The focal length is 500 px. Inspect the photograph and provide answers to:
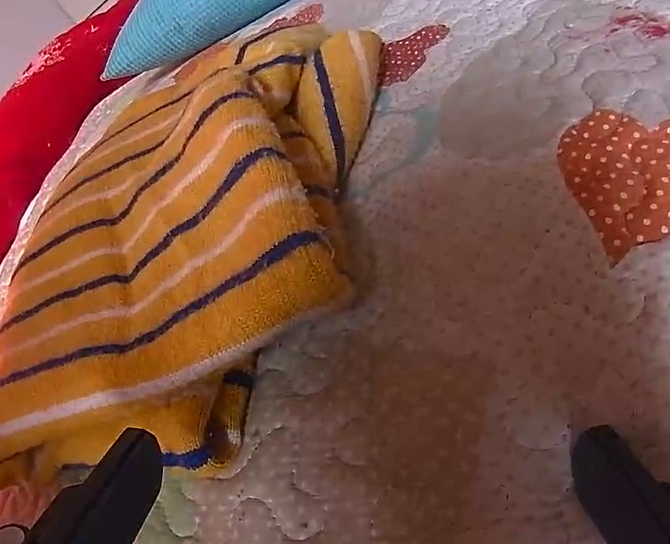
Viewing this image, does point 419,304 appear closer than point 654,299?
No

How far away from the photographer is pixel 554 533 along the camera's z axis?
8.7cm

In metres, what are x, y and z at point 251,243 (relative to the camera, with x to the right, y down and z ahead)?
(-0.024, -0.008, 0.145)

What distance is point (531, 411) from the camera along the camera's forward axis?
107 mm

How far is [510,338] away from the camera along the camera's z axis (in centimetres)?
12.2

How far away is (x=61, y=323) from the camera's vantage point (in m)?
0.181

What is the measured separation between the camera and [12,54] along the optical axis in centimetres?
165.9

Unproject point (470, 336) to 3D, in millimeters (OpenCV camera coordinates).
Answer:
(36, 17, 129)

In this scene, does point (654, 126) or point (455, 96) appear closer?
point (654, 126)

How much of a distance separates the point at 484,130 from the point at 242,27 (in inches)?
17.92

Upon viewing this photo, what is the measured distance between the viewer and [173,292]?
161 mm

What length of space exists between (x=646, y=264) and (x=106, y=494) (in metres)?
0.135

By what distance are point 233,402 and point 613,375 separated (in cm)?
11.3

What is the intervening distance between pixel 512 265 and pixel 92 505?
0.121m

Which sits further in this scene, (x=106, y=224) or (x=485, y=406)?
(x=106, y=224)

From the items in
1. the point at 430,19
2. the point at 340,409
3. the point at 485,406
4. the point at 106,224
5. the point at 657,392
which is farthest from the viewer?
the point at 430,19

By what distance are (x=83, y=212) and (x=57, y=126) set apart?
598 mm

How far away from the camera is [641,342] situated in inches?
3.94

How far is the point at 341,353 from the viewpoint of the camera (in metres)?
0.152

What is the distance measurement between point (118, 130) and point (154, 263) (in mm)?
154

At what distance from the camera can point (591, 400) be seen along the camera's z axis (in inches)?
3.92

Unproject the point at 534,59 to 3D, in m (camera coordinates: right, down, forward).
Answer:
(0.085, -0.094, 0.191)

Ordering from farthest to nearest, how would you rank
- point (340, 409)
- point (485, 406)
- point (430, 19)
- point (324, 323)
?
1. point (430, 19)
2. point (324, 323)
3. point (340, 409)
4. point (485, 406)
